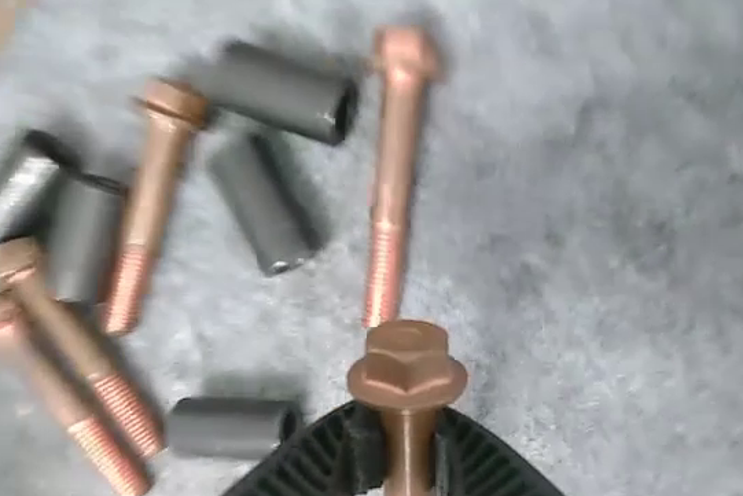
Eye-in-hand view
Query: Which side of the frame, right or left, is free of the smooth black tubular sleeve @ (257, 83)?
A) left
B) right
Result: B
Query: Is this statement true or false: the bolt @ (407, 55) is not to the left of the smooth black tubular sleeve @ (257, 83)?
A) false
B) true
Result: B
